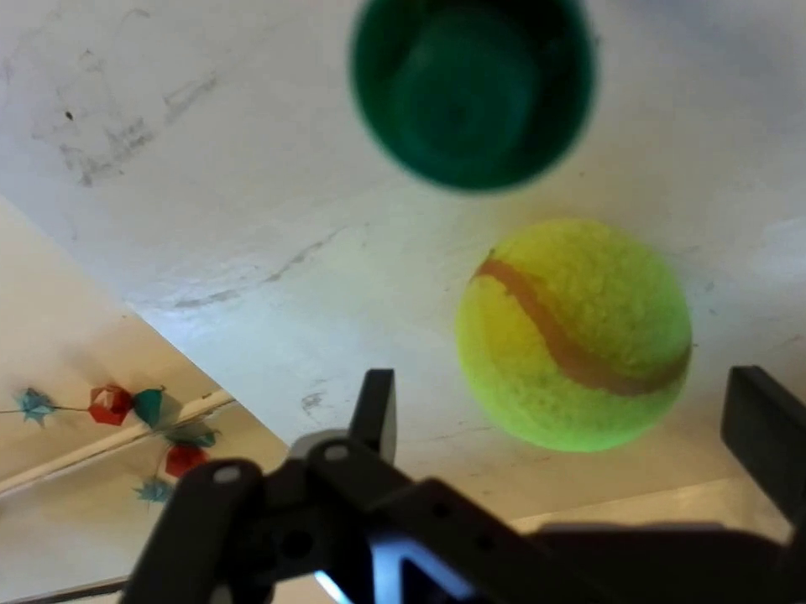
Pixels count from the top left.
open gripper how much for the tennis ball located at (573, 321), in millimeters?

Roughly 57 millimeters.

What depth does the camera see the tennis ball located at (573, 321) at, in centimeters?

Roughly 13.9 centimeters.

